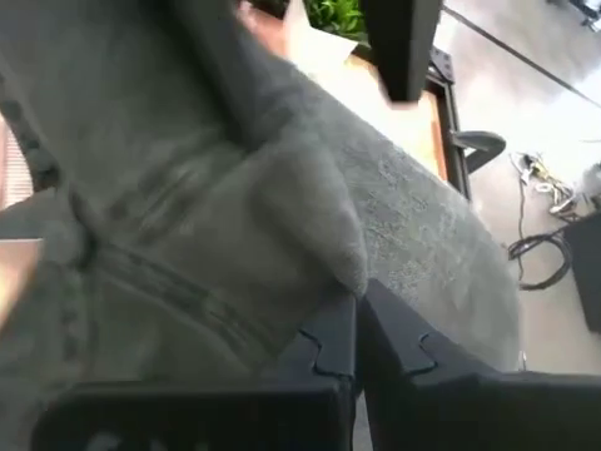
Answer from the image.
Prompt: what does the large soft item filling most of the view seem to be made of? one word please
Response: fabric

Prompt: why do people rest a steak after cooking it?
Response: so it keeps more of its juices

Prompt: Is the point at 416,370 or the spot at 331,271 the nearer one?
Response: The point at 416,370

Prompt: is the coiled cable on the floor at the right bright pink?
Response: no, the coiled cable on the floor is black.

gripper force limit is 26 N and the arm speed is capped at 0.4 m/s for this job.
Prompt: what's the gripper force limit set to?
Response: the gripper force limit is 26 N.

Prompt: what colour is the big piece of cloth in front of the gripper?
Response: it's a dark grey, maybe slightly greenish.

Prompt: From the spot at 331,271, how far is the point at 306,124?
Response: 0.040 m

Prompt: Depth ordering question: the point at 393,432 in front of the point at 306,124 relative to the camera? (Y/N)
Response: Y

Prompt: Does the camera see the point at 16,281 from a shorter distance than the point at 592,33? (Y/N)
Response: Y

